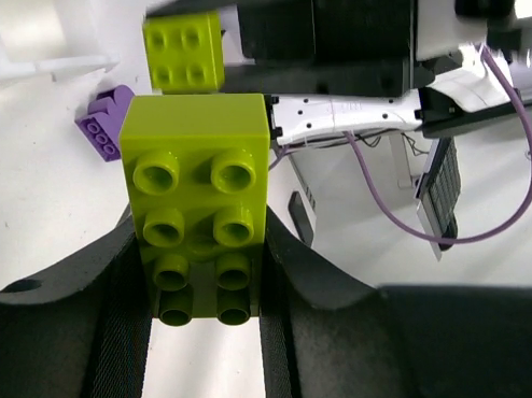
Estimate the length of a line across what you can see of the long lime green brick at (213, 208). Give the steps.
True size ≈ 3.1 cm
Edges: (131, 210), (265, 208)
Size in pixels = √((265 - 131)² + (210 - 208)²) = 134 px
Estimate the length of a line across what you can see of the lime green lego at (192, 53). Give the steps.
True size ≈ 3.4 cm
Edges: (148, 58), (222, 51)
Size in pixels = √((222 - 148)² + (58 - 51)²) = 74 px
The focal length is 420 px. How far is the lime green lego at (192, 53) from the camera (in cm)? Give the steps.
Distance from the camera = focal length · true size / size in pixels = 420 · 3.4 / 74 = 19.3 cm
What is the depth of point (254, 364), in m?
0.749
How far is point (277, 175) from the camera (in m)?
0.988
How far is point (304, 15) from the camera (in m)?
0.212
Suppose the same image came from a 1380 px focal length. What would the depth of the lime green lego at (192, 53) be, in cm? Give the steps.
Distance from the camera = focal length · true size / size in pixels = 1380 · 3.4 / 74 = 63.4 cm
